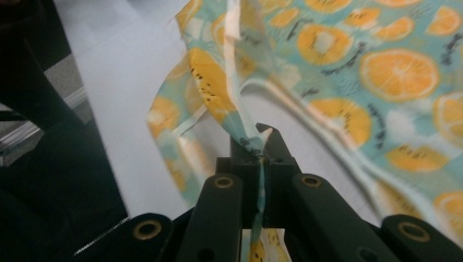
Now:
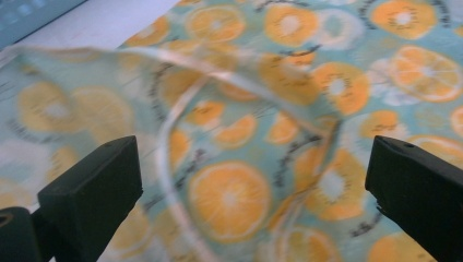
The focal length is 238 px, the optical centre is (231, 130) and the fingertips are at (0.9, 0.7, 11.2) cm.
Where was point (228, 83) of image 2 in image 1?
out of view
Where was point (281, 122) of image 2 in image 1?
[441, 20]
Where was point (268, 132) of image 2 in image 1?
[428, 27]
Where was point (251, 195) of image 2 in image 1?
[419, 71]
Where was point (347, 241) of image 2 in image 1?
out of view
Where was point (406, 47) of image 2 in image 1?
out of view
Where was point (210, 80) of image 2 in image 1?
out of view
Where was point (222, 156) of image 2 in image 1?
[384, 46]
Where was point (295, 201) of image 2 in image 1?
out of view
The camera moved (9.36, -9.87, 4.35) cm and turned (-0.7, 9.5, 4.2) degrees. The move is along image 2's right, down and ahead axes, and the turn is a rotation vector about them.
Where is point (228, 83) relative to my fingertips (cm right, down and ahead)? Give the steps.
Same point in image 1: out of view, so can't triangulate
Estimated depth ≈ 19.4 cm
Right of the camera = (x - centre x) * depth / focal length = (228 - 231) * 19.4 / 238 = -0.2 cm
Down from the camera = (y - centre y) * depth / focal length = (83 - 130) * 19.4 / 238 = -3.8 cm
Offset = (right, down, depth) - fingertips = (-0.2, -3.8, 19.4) - (0.9, 0.7, 11.2) = (-1.1, -4.5, 8.2) cm
Between the fingers? no
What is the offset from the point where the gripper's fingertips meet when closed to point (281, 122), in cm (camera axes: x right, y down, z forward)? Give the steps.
Same point in image 1: (441, 20)
Lens distortion: small
Corrected for the turn = (441, 20) rotated by (0.7, -9.5, -4.2) degrees = (373, 17)
Shift in y = 17 - 122 = -105 px
Pixels from centre = 17 - 130 = -113 px
Depth = (focal length * move down - pixels from centre * move ahead) / shift = (238 * (-9.87) - (-113) * 4.35) / (-105) = (-2349.06 - (-491.55)) / (-105) = -1857.51 / (-105) = 17.7 cm
Right of the camera = (x - centre x) * depth / focal length = (281 - 231) * 17.7 / 238 = 3.7 cm
Down from the camera = (y - centre y) * depth / focal length = (122 - 130) * 17.7 / 238 = -0.6 cm
Offset = (right, down, depth) - fingertips = (3.7, -0.6, 17.7) - (0.9, 0.7, 11.2) = (2.8, -1.3, 6.5) cm
Between the fingers? no
